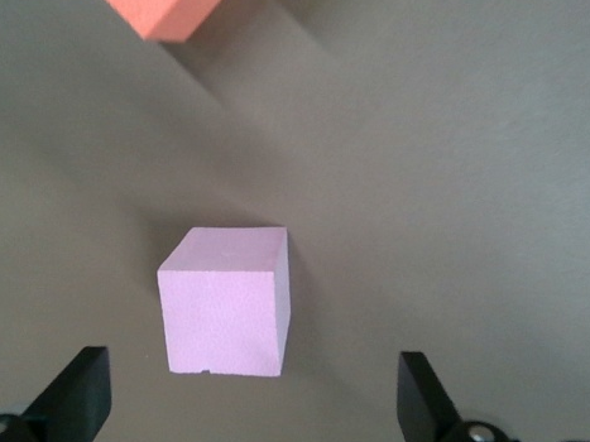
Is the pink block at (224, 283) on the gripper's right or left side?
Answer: left
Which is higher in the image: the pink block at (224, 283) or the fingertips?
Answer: the pink block at (224, 283)
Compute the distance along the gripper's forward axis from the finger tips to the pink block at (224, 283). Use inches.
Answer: 2.9 inches
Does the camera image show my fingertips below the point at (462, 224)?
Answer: yes
